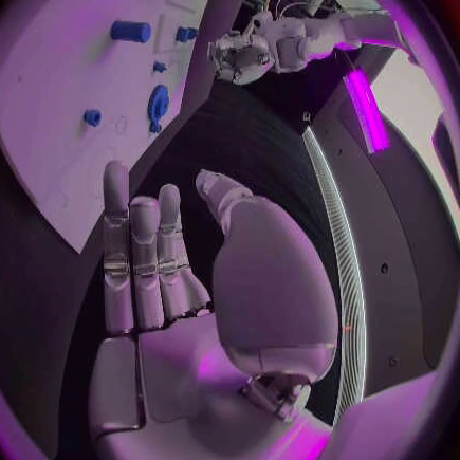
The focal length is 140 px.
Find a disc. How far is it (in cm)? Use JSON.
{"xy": [158, 99], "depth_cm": 20.9}
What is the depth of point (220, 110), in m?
1.43
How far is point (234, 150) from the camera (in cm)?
121.2
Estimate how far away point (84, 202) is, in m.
0.15
